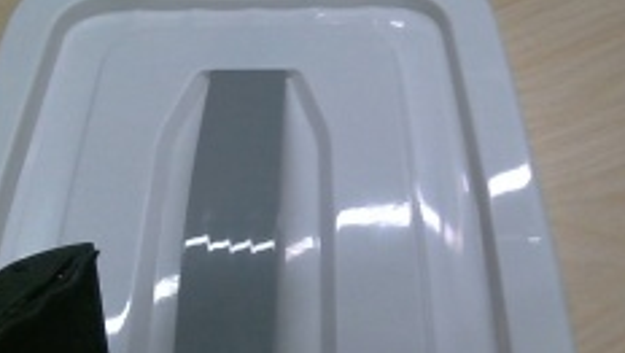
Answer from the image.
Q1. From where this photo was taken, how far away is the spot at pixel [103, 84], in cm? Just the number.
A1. 20.3

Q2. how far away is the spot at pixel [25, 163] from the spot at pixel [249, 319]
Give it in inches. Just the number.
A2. 3.6

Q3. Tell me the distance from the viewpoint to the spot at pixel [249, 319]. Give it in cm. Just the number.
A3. 14.8

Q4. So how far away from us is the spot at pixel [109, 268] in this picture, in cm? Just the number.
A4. 16.9

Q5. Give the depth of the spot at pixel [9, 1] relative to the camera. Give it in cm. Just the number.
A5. 23.2

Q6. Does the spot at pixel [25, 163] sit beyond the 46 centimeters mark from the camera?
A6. no

